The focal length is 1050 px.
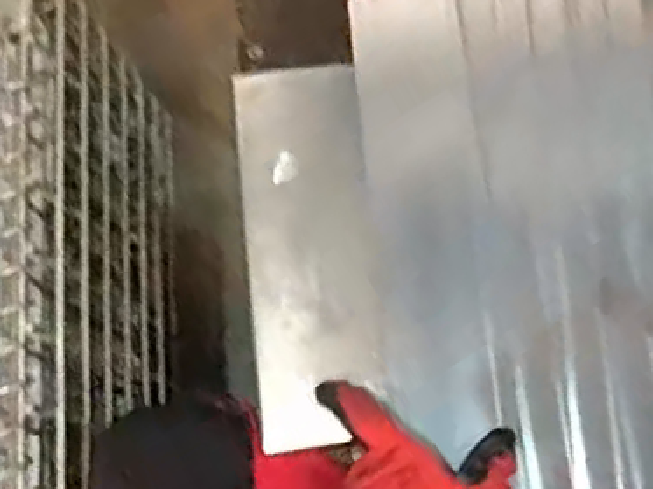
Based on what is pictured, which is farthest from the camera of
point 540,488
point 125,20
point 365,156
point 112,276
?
point 125,20

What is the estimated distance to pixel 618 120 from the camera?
0.589m

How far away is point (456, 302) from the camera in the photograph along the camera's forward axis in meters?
0.589

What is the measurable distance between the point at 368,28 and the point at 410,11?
0.091 ft

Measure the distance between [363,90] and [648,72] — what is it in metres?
0.170

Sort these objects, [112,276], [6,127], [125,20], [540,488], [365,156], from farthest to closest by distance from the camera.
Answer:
1. [125,20]
2. [112,276]
3. [6,127]
4. [365,156]
5. [540,488]

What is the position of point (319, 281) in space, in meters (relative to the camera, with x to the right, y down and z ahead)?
(-0.004, 0.021, 0.609)

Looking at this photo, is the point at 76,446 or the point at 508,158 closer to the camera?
the point at 508,158

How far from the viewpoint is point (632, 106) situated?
59.1cm

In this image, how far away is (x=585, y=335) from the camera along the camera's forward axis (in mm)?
568

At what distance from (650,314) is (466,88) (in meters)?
0.171

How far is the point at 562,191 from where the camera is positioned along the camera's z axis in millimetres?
589

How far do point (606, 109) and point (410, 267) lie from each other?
146mm

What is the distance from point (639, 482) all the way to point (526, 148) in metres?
0.198

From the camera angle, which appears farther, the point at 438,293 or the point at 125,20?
the point at 125,20

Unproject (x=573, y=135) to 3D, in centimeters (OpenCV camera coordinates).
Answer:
(14.2, -6.3, 59.3)

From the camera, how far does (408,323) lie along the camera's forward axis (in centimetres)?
59.3

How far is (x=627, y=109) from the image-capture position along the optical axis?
1.936 ft

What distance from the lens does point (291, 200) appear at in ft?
2.029

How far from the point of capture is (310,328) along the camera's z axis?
604 millimetres

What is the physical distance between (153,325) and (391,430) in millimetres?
442

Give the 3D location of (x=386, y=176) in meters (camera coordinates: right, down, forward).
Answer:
(0.035, -0.040, 0.615)

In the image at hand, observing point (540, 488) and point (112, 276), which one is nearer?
point (540, 488)
